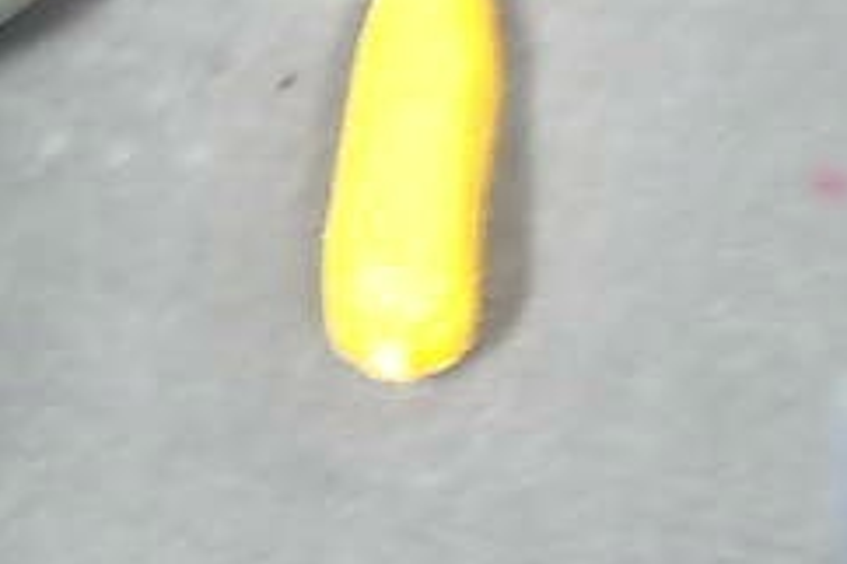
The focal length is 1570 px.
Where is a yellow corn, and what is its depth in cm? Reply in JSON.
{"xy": [407, 222], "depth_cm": 40.6}
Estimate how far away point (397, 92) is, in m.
0.43
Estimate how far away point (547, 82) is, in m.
0.46
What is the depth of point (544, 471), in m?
0.40
